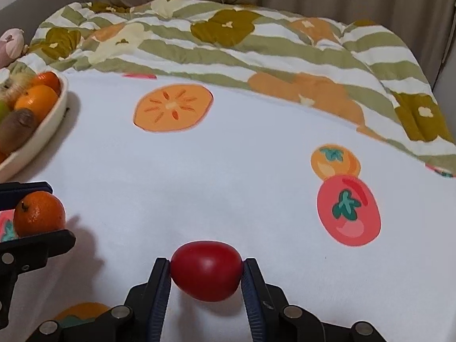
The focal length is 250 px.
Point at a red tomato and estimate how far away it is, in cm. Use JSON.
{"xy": [206, 269], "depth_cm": 10.7}
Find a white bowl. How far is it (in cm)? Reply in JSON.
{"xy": [20, 157], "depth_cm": 19.6}
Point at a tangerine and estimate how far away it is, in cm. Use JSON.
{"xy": [40, 212], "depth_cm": 12.3}
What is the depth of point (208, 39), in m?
0.677
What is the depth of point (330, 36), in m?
0.667
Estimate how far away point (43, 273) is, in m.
0.162
